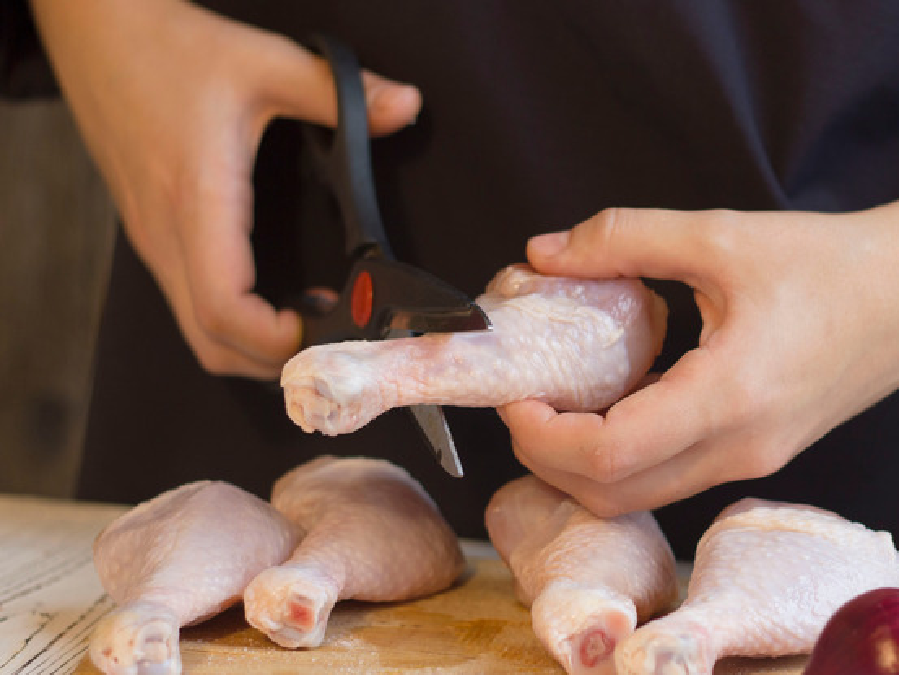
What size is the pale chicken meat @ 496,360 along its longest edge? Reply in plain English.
It's 13.9 centimetres long.
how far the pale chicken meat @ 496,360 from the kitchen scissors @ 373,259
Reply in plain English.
It comes to 8.3 centimetres.
